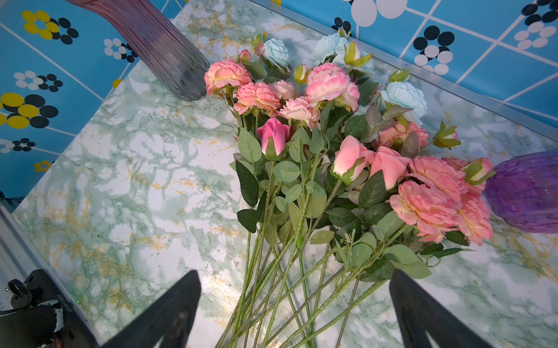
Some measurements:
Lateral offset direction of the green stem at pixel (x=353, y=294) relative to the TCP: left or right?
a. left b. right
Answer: b
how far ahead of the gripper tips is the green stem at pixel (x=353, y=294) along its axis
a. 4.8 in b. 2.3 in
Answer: a
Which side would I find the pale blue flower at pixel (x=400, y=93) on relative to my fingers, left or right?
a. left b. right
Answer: b
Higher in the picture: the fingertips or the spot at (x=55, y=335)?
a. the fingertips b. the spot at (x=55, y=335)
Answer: a
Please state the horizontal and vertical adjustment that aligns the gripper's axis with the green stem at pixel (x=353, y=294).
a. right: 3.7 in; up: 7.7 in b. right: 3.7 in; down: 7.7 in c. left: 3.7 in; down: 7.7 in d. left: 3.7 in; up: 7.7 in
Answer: b
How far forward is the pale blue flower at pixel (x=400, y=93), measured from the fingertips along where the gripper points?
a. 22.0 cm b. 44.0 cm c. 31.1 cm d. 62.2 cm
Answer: a
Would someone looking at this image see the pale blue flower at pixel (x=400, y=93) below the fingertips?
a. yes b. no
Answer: b
